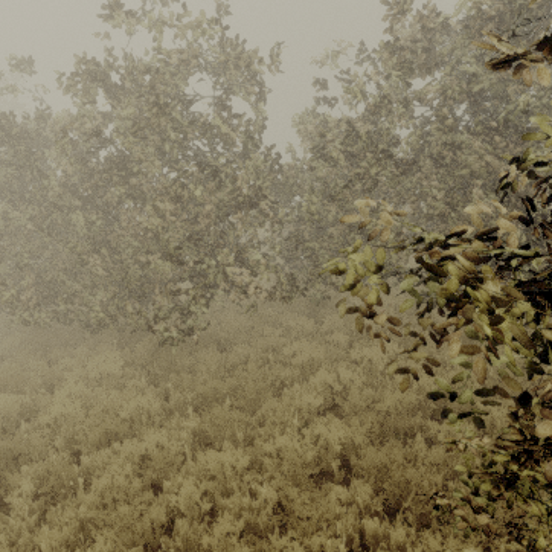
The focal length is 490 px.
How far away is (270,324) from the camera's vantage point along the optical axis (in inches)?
424

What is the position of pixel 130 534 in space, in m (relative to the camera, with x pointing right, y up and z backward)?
(-1.60, -2.80, -5.25)

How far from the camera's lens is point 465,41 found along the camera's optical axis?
806 cm

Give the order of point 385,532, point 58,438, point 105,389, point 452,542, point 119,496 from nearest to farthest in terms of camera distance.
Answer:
point 452,542, point 385,532, point 119,496, point 58,438, point 105,389

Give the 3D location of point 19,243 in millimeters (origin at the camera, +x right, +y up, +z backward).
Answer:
(-5904, 754, -10612)

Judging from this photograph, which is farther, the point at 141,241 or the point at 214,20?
the point at 141,241

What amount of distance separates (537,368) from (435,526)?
3.90 meters

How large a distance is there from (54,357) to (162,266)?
3471mm

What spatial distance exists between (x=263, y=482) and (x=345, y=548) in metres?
1.24

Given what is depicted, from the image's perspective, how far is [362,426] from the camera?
7074mm

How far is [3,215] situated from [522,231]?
34.7ft

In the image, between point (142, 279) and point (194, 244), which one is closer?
point (194, 244)

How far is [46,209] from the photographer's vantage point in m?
10.6

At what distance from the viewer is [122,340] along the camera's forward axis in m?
10.8

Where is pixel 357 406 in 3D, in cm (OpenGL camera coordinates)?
(118, -194, -751)

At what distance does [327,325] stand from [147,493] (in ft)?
17.5

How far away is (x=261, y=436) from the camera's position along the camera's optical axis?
6.94 meters

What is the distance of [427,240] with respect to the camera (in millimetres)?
2131

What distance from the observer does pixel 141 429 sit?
7.25 m

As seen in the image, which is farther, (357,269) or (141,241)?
(141,241)

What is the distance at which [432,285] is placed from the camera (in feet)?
7.40

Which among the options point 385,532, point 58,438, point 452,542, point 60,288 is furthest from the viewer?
point 60,288

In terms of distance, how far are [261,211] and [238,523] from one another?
5635 mm
